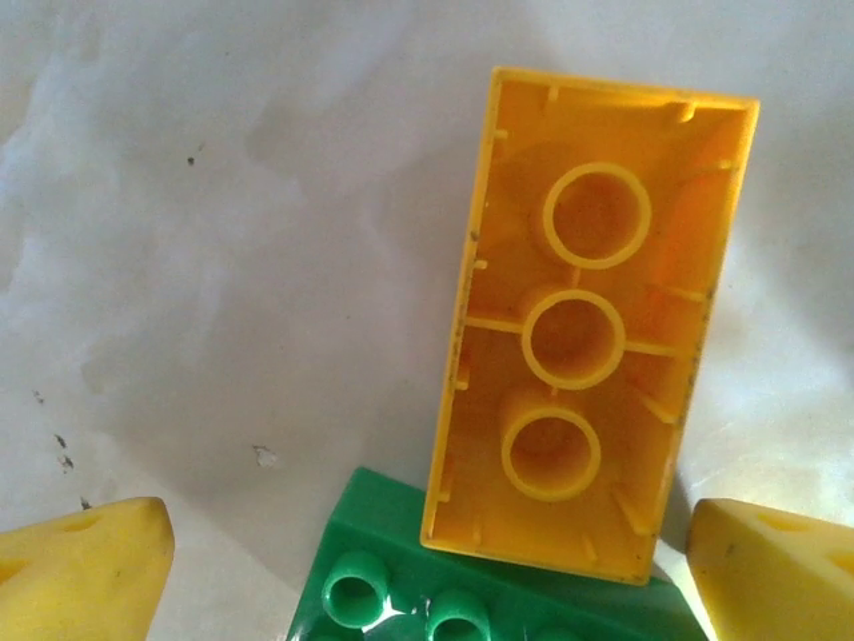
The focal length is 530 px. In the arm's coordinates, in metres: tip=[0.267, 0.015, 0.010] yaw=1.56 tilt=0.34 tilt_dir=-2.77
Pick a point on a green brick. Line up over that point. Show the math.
Green brick: at (441, 588)
Spot straight below the gripper: (430, 524)
Error right in the image: about 0.003 m
Error up in the image: about -0.001 m
Image right, in the arm's axes = (cos(yaw), sin(yaw)) = (cos(1.56), sin(1.56)) = (0.011, 1.000)
Image up, in the arm's axes = (-sin(yaw), cos(yaw)) = (-1.000, 0.011)
Move = error right * image right + error up * image up = 0.003 * (0.011, 1.000) + (-0.001) * (-1.000, 0.011) = (0.001, 0.003) m
Goal = tip + move = (0.267, 0.015) + (0.001, 0.003) = (0.268, 0.018) m
Distance to move = sqrt(0.001^2 + 0.003^2) = 0.003 m
Already lined up (within 0.02 m)? 0.003 < 0.02, so yes
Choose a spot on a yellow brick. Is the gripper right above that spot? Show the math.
Yellow brick: at (587, 335)
Spot straight below the gripper: (430, 524)
Error right in the image: about 0.024 m
Error up in the image: about 0.036 m
Image right, in the arm's axes = (cos(yaw), sin(yaw)) = (cos(1.56), sin(1.56)) = (0.011, 1.000)
Image up, in the arm's axes = (-sin(yaw), cos(yaw)) = (-1.000, 0.011)
Move = error right * image right + error up * image up = 0.024 * (0.011, 1.000) + 0.036 * (-1.000, 0.011) = (-0.036, 0.024) m
Goal = tip + move = (0.267, 0.015) + (-0.036, 0.024) = (0.231, 0.039) m
Distance to move = sqrt((-0.036)^2 + 0.024^2) = 0.043 m
Lined up (within 0.02 m)? 0.043 >= 0.02, so no
